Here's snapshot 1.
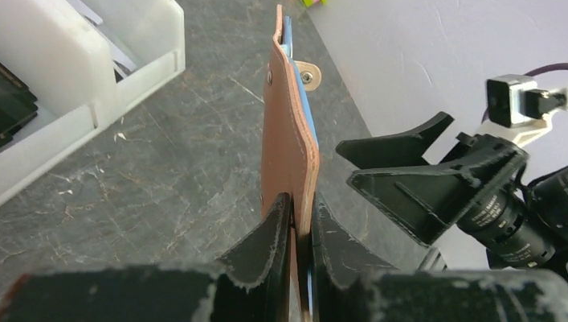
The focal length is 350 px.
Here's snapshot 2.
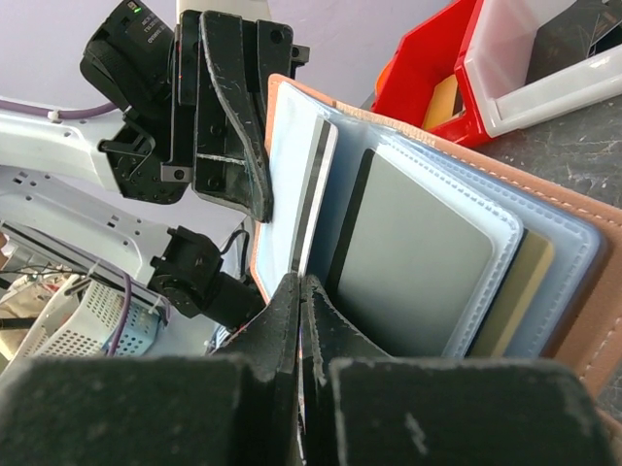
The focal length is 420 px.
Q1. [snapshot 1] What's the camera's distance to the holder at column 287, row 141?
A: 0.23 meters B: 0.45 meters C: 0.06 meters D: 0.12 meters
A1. D

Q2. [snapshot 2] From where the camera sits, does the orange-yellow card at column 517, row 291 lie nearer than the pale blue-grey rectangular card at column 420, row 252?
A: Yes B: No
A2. A

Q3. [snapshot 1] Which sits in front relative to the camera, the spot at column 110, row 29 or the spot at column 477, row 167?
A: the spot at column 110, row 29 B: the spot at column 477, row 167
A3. B

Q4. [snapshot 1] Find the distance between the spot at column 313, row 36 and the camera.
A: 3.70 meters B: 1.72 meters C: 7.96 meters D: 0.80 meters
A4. D

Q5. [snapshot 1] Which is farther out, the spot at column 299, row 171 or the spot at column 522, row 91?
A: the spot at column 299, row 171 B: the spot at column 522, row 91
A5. B

